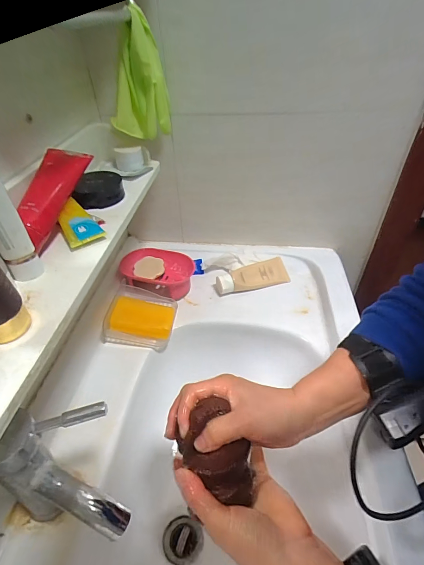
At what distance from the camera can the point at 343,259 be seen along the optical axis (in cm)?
73.6

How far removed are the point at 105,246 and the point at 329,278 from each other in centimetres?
49.0

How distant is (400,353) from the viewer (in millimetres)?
310

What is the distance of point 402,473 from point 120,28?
2.122ft

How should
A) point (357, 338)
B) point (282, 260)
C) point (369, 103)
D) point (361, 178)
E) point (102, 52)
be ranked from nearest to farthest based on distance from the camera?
point (357, 338) < point (102, 52) < point (369, 103) < point (361, 178) < point (282, 260)

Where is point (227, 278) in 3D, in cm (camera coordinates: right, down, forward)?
(3.2, -0.9, 63.6)

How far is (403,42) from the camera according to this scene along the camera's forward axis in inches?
17.68

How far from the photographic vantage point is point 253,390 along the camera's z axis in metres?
0.323

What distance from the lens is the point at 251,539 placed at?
0.898 feet

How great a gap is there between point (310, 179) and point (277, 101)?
17.5cm

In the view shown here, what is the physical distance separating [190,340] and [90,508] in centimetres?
32.4

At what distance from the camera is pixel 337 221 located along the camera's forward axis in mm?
680

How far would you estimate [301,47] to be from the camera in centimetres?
38.0

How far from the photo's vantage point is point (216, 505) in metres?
0.288

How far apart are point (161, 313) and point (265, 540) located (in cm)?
37.3

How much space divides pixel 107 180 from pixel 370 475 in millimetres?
521

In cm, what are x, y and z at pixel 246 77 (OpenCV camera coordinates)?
(5.2, -30.5, 45.7)

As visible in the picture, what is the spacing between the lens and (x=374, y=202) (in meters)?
0.649

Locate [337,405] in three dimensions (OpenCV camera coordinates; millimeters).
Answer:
(127, 124, 316)

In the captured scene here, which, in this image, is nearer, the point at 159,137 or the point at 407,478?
the point at 407,478

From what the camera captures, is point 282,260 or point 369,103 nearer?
point 369,103

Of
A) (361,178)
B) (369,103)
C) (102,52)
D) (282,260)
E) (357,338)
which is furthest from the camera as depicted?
(282,260)

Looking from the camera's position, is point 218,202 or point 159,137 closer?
point 159,137
